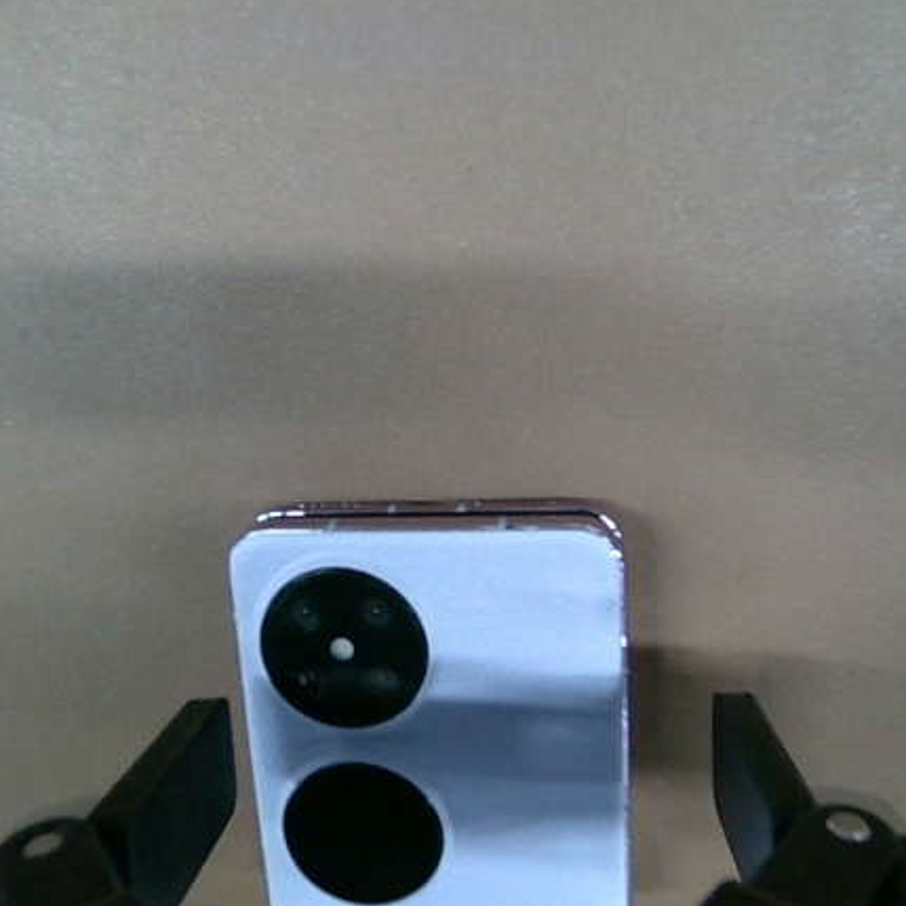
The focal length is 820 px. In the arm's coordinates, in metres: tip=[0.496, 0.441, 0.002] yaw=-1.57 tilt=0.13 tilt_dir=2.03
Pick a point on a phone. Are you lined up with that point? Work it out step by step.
Phone: pixel (430, 647)
Going straight down, the gripper lands at: (474, 710)
Gap right in the image ≈ -0.005 m
Gap up in the image ≈ 0.021 m
Image right, in the arm's axes = (cos(yaw), sin(yaw)) = (cos(-1.57), sin(-1.57)) = (0.001, -1.000)
Image up, in the arm's axes = (-sin(yaw), cos(yaw)) = (1.000, 0.001)
Move = gap right × image right + gap up × image up = -0.005 × (0.001, -1.000) + 0.021 × (1.000, 0.001) = (0.021, 0.005) m
Goal = tip + move = (0.496, 0.441) + (0.021, 0.005) = (0.517, 0.446) m
Length of the move = √(0.021² + 0.005²) = 0.022 m
Lined up (within 0.02 m)? 0.022 ≥ 0.02, so no
